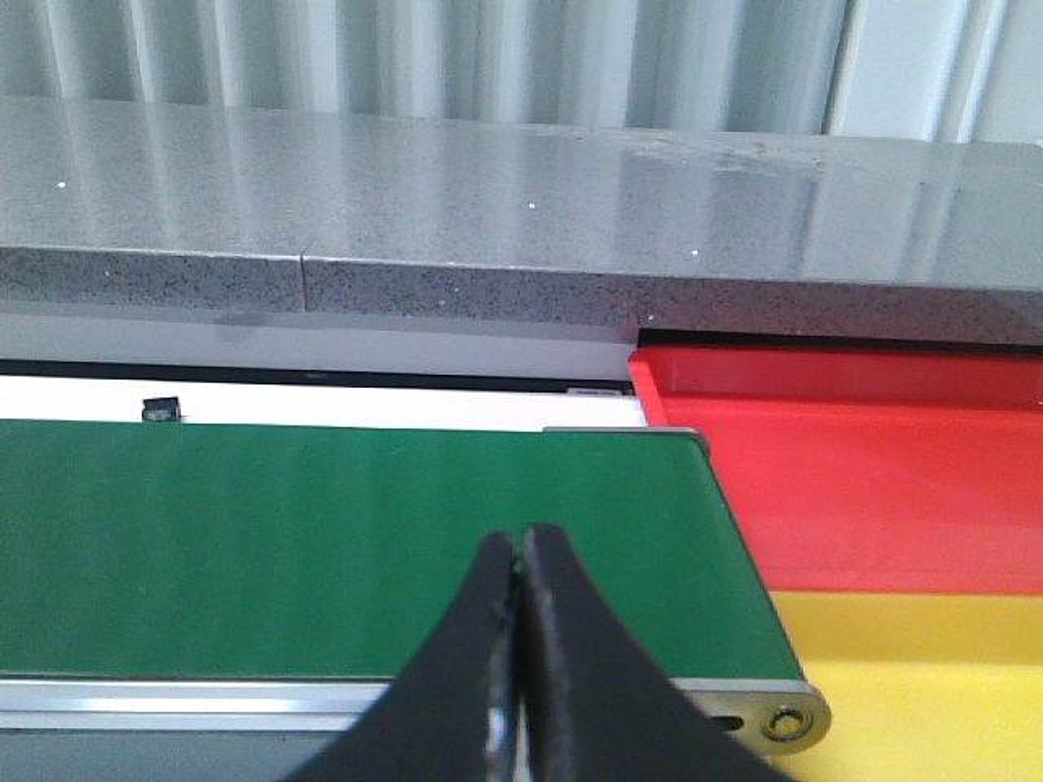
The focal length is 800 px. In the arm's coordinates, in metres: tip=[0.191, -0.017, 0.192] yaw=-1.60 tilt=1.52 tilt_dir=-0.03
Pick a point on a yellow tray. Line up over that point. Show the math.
Yellow tray: pixel (913, 686)
Spot straight below the gripper: below the picture
Error right in the picture ≈ 0.159 m
Error up in the picture ≈ 0.162 m
Picture right, in the arm's axes = (cos(yaw), sin(yaw)) = (cos(-1.60), sin(-1.60)) = (-0.029, -1.000)
Picture up, in the arm's axes = (-sin(yaw), cos(yaw)) = (1.000, -0.029)
Move = error right × picture right + error up × picture up = 0.159 × (-0.029, -1.000) + 0.162 × (1.000, -0.029) = (0.157, -0.164) m
New position = tip + move = (0.191, -0.017) + (0.157, -0.164) = (0.348, -0.181) m
Length of the move = √(0.157² + (-0.164)²) = 0.227 m
Lined up before the move (within 0.02 m)? 0.227 ≥ 0.02, so no
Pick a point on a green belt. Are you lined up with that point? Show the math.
Green belt: pixel (328, 546)
Spot straight below the gripper: below the picture
Error right in the picture ≈ -0.075 m
Error up in the picture ≈ 0.155 m
Picture right, in the arm's axes = (cos(yaw), sin(yaw)) = (cos(-1.60), sin(-1.60)) = (-0.029, -1.000)
Picture up, in the arm's axes = (-sin(yaw), cos(yaw)) = (1.000, -0.029)
Move = error right × picture right + error up × picture up = -0.075 × (-0.029, -1.000) + 0.155 × (1.000, -0.029) = (0.157, 0.071) m
New position = tip + move = (0.191, -0.017) + (0.157, 0.071) = (0.348, 0.054) m
Length of the move = √(0.157² + 0.071²) = 0.172 m
Lined up (within 0.02 m)? 0.172 ≥ 0.02, so no
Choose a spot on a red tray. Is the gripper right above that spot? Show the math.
Red tray: pixel (864, 491)
Spot straight below the gripper: below the picture
Error right in the picture ≈ 0.195 m
Error up in the picture ≈ 0.309 m
Picture right, in the arm's axes = (cos(yaw), sin(yaw)) = (cos(-1.60), sin(-1.60)) = (-0.029, -1.000)
Picture up, in the arm's axes = (-sin(yaw), cos(yaw)) = (1.000, -0.029)
Move = error right × picture right + error up × picture up = 0.195 × (-0.029, -1.000) + 0.309 × (1.000, -0.029) = (0.303, -0.204) m
New position = tip + move = (0.191, -0.017) + (0.303, -0.204) = (0.494, -0.221) m
Length of the move = √(0.303² + (-0.204)²) = 0.365 m
Lined up (within 0.02 m)? 0.365 ≥ 0.02, so no
